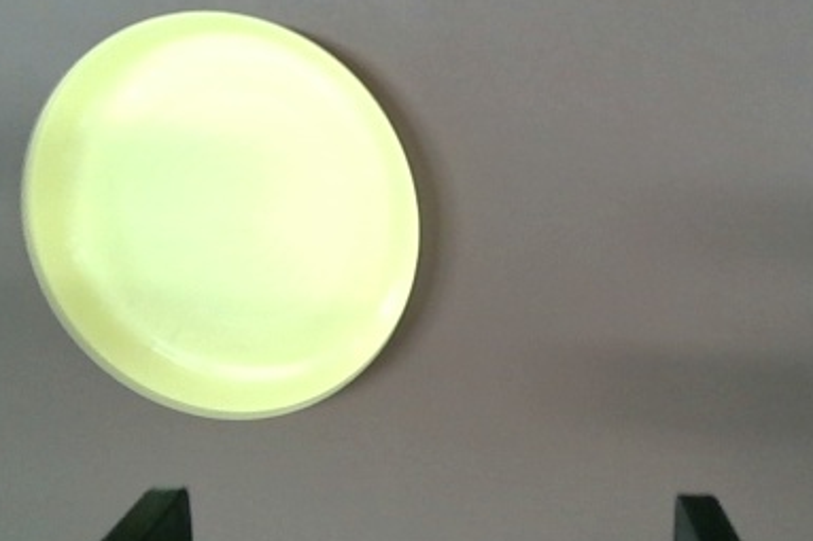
### I'm curious how wide the yellow plate is.
184 millimetres

### i need the depth for the yellow plate
381 millimetres

